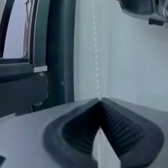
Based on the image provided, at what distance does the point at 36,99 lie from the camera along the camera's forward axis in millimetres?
227

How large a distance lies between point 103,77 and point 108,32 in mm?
95

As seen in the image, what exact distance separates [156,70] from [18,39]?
369 millimetres

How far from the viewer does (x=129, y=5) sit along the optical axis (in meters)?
0.09

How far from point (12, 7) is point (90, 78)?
365 mm

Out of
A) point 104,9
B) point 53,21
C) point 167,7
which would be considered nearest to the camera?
point 167,7

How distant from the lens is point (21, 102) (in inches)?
7.67

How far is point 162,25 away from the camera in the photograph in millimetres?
90

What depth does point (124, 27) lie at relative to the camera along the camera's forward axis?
0.16m

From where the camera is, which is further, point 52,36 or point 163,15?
point 52,36

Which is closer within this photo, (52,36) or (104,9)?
(104,9)

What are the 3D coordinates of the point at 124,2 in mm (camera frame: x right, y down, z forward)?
(49, -98, 89)

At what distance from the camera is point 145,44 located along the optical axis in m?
0.15

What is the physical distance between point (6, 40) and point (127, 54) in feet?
1.31

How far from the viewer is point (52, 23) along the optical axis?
0.19m

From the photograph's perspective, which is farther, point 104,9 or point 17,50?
point 17,50

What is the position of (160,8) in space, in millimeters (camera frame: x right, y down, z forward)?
(89, -81, 73)

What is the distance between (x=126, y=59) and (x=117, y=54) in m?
0.02

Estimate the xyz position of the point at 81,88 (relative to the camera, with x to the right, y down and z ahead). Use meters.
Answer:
(-0.006, 0.010, 0.242)

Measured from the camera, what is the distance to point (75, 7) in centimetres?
19.2

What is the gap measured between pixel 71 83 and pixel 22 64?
11.1 centimetres

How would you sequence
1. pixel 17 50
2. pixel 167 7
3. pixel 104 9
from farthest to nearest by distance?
pixel 17 50 > pixel 104 9 > pixel 167 7

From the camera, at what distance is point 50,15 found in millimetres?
191
